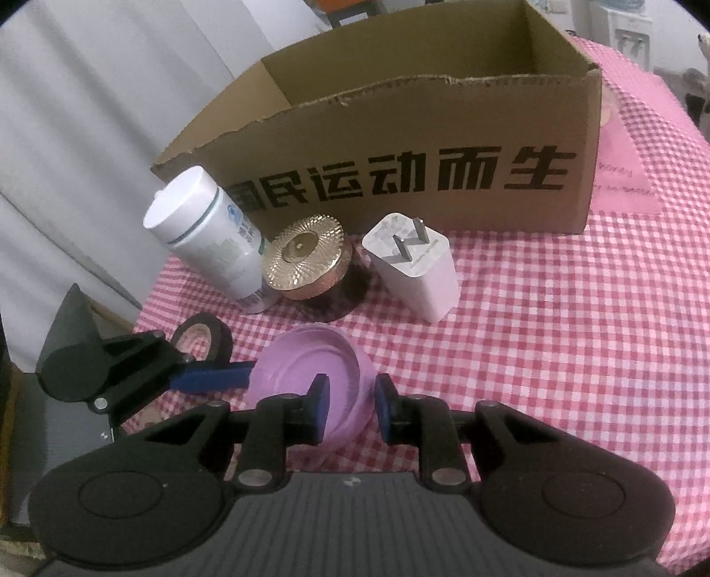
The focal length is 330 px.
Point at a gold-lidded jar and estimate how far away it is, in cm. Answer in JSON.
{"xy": [311, 263], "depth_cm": 17.6}
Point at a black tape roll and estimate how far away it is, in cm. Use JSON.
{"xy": [203, 325], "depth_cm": 23.5}
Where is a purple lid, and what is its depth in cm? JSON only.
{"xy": [306, 351], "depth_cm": 16.8}
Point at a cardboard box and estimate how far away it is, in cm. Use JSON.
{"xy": [455, 115], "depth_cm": 12.5}
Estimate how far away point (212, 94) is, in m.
1.03
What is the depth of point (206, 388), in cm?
16.7
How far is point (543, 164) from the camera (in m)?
0.13
